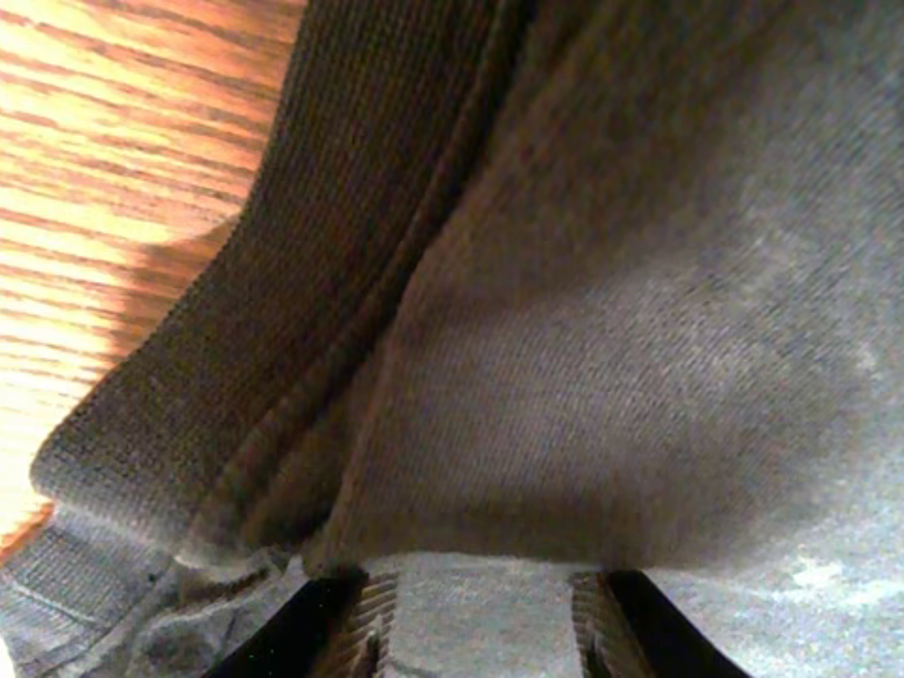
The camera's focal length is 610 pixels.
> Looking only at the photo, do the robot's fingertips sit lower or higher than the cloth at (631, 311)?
lower
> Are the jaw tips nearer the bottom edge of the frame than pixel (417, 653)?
no
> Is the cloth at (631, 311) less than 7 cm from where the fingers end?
yes
